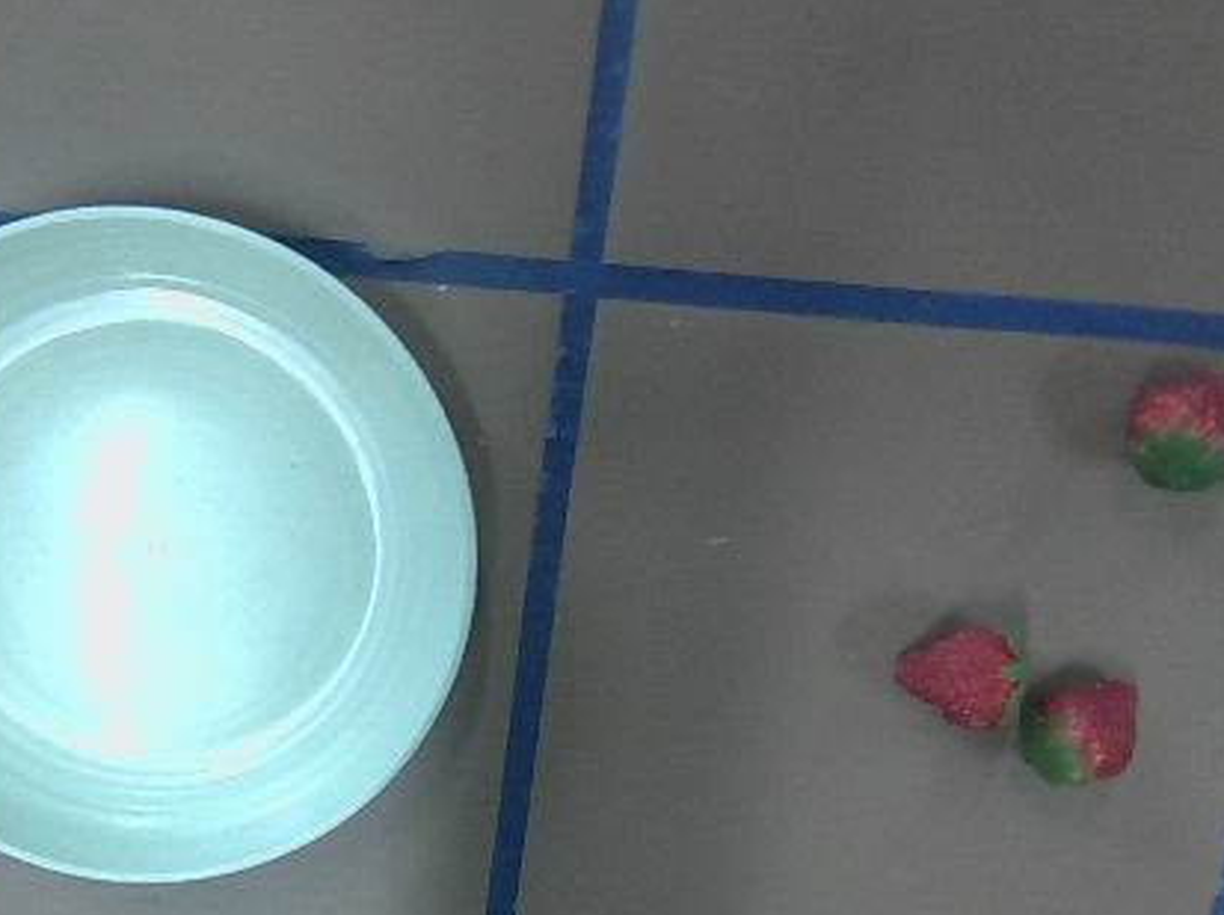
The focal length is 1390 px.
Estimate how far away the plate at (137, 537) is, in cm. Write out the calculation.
Actual size ≈ 19.7 cm
Opposite edges: (133, 208), (133, 880)
Apparent size = 880 - 208 = 672 px
Depth = focal length * actual size / apparent size = 1390 * 19.7 / 672 = 40.7 cm
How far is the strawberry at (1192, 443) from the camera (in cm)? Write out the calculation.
Actual size ≈ 3.1 cm
Opposite edges: (1192, 377), (1192, 490)
Apparent size = 490 - 377 = 113 px
Depth = focal length * actual size / apparent size = 1390 * 3.1 / 113 = 38.1 cm
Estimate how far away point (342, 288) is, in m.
0.38
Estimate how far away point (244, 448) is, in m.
0.41
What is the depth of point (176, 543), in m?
0.42
